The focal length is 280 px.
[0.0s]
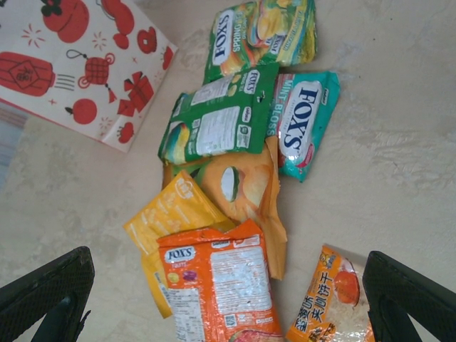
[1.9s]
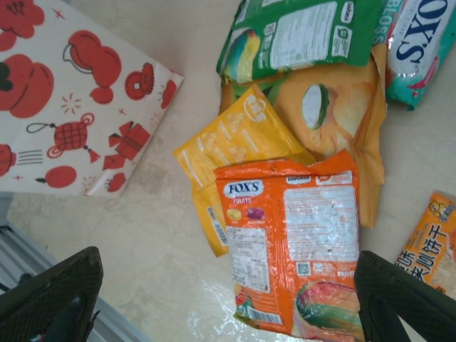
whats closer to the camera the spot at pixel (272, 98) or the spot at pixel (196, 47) The spot at pixel (272, 98)
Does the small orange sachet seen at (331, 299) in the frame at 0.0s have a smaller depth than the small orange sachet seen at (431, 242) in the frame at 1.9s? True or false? False
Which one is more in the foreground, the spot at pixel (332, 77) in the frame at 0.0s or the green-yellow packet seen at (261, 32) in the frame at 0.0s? The spot at pixel (332, 77) in the frame at 0.0s
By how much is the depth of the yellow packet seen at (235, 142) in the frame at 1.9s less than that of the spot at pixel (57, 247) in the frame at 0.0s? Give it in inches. 8.9 inches
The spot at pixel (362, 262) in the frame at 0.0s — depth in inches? Around 10.8 inches
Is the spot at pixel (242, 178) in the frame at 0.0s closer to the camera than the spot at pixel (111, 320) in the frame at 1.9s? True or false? True
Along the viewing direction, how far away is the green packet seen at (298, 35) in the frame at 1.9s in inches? Around 10.2 inches
